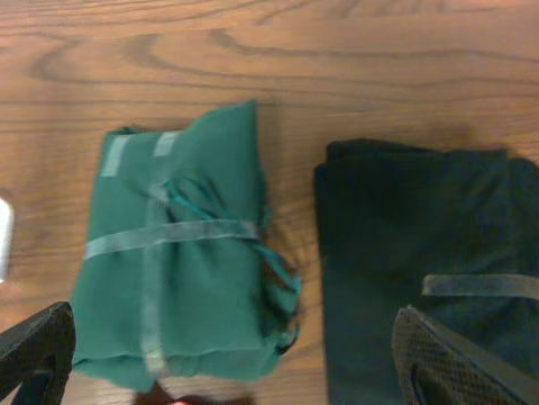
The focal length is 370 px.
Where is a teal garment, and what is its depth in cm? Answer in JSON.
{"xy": [177, 303], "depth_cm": 22.3}
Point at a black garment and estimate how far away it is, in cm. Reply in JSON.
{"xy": [428, 213], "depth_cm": 23.2}
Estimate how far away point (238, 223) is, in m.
0.23
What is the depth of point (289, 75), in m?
0.32
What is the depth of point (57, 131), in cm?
31.7
